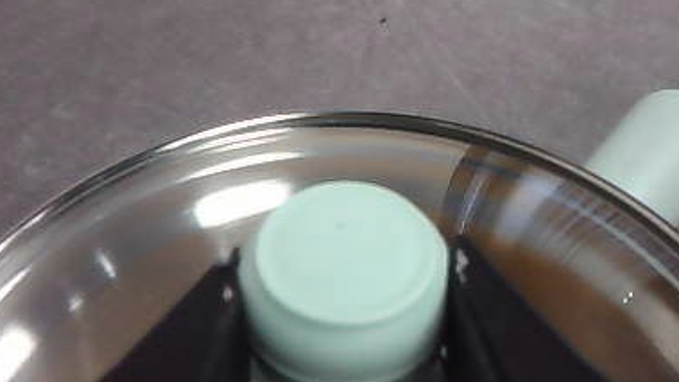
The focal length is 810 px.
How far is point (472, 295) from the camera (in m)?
0.100
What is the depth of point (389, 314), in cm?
9.7
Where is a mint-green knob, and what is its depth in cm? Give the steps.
Pixel: (343, 268)
Endpoints: (240, 285), (445, 285)
Size in pixels = 445 − 240 = 205 px
Actual size ≈ 2.6 cm
Distance from the camera = focal length × actual size ÷ size in pixels = 810 × 2.6 ÷ 205 = 10.3 cm
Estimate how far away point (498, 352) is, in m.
0.087
